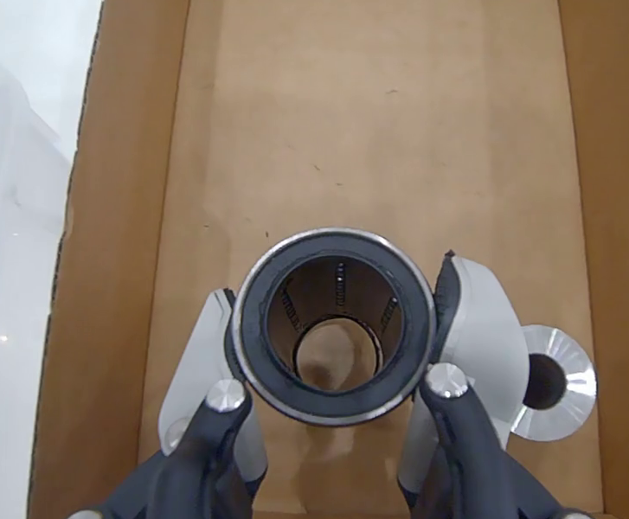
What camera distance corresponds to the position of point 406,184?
20.1 cm

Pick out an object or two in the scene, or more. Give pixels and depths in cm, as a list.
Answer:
- silver washer (572, 381): 12.5 cm
- black bearing (259, 334): 10.4 cm

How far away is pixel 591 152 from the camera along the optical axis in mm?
189

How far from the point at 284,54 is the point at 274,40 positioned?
0.010 metres

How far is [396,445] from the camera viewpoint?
0.172 metres

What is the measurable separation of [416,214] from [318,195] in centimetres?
4.8

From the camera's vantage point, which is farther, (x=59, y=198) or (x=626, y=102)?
(x=626, y=102)

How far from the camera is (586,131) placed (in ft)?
0.636

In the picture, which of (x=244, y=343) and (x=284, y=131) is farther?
(x=284, y=131)

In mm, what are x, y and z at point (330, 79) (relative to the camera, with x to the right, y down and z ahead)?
(7, -93, 218)

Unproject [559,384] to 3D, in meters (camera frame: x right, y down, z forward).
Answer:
(0.080, 0.041, 0.127)

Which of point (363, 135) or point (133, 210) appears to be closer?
point (133, 210)

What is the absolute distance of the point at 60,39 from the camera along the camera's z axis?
0.240 metres

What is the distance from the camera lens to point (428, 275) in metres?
0.189

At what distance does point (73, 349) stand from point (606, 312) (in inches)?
8.25

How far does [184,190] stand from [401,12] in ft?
0.490

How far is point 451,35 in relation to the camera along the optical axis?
0.722ft

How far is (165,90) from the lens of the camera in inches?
8.18
